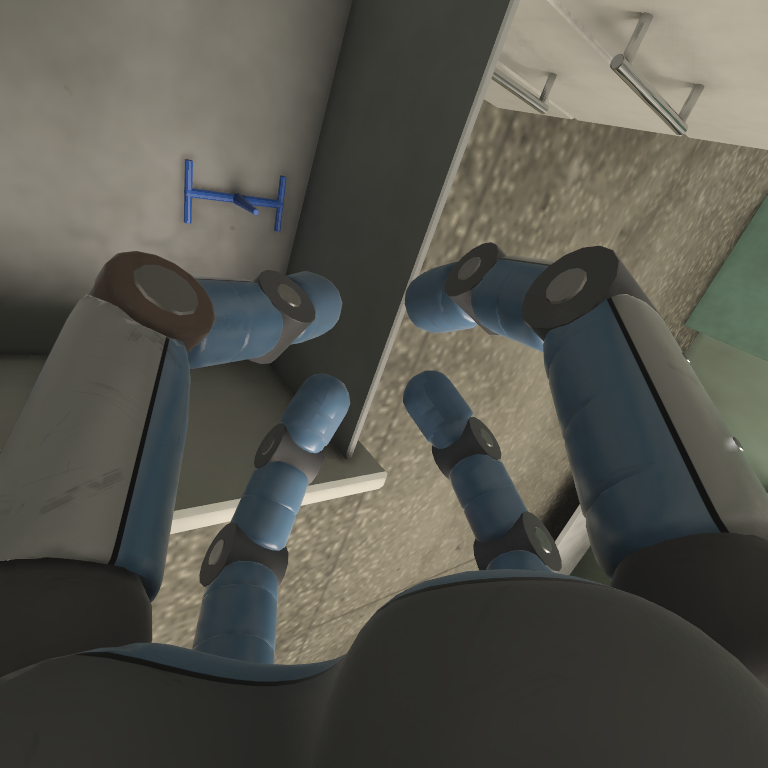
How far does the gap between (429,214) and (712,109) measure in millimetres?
487

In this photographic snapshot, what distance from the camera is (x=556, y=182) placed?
4.063ft

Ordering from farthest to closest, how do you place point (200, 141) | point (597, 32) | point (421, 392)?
point (597, 32) > point (200, 141) > point (421, 392)

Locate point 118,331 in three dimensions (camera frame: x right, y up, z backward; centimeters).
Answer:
(-4.5, 0.9, -7.5)

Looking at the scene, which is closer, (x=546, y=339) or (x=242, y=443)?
(x=546, y=339)

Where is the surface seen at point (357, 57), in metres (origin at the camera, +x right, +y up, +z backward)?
(-0.017, 0.215, -0.293)

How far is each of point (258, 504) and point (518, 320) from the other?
0.107 m

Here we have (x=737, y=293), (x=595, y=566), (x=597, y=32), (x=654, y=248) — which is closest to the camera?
(x=597, y=32)

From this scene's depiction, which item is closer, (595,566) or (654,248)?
(654,248)

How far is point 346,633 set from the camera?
6.640 ft

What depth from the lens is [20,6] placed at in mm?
219

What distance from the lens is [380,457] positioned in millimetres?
1451

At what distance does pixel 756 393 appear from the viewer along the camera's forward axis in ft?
7.954

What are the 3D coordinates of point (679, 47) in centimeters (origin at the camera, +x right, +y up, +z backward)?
(26.6, 30.3, -40.1)

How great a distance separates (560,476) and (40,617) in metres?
2.783

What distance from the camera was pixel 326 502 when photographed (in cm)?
141.2

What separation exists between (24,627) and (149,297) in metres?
0.057

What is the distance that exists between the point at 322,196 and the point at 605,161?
1312 millimetres

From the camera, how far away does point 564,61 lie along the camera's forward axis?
0.528m

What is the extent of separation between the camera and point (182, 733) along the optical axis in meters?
0.042

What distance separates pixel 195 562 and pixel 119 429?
133.6 cm

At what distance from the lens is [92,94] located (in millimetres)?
250

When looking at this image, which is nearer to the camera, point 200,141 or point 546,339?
point 546,339
